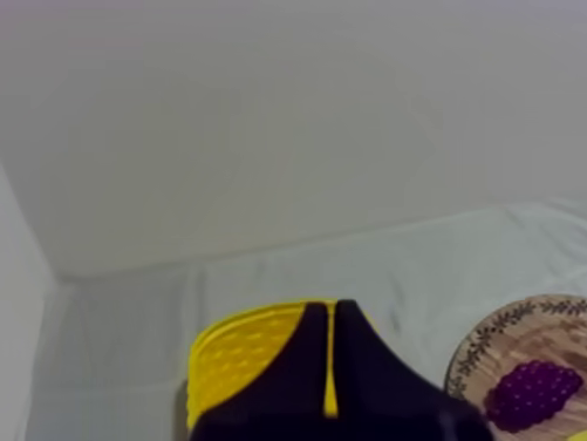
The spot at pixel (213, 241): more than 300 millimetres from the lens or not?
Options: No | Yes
Yes

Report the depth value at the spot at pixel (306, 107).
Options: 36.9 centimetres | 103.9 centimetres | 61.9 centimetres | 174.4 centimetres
61.9 centimetres

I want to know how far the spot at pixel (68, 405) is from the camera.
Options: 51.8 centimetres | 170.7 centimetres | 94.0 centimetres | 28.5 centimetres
51.8 centimetres

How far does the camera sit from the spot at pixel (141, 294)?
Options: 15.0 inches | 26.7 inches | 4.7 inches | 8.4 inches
26.7 inches

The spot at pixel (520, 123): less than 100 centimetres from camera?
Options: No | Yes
Yes

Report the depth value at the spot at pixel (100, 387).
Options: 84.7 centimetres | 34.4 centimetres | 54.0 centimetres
54.0 centimetres

